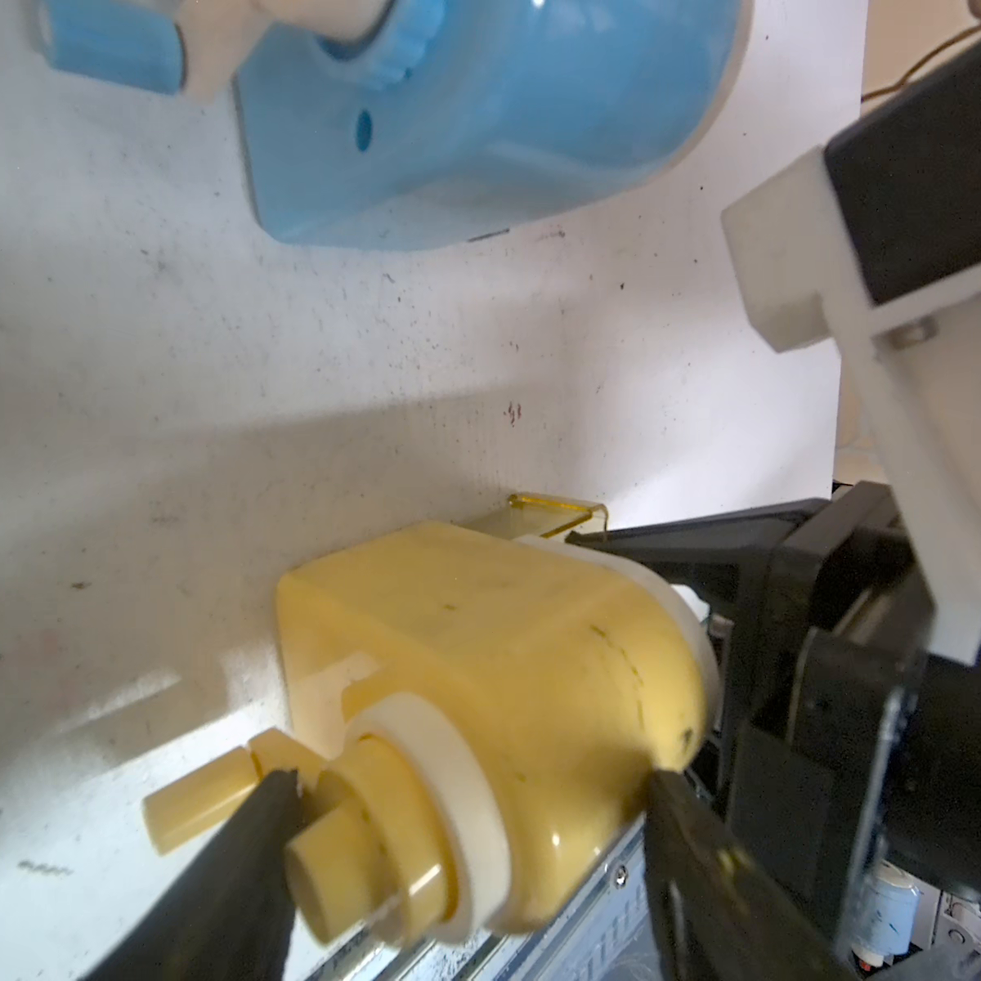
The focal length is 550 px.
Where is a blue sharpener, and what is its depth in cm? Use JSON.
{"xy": [481, 118], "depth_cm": 7.2}
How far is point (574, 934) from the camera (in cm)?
24.4
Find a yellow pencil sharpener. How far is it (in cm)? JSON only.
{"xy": [505, 644], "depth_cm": 9.6}
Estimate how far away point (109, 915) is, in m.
0.116
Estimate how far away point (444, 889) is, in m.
0.082
